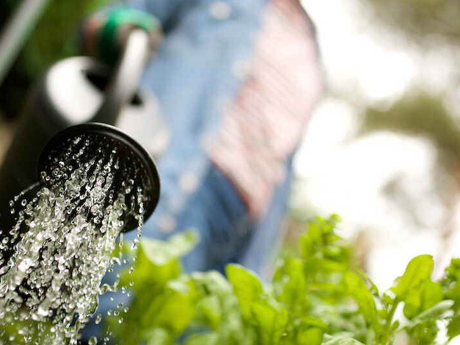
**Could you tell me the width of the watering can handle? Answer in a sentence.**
The watering can handle has a width of 3.4 centimeters.

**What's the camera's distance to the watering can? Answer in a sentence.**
The distance between the lens and the watering can is 83.6 centimeters.

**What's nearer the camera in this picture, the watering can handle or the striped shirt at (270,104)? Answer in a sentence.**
Looking at the watering can handle and the striped shirt at (270,104), the camera sits closer to the watering can handle.

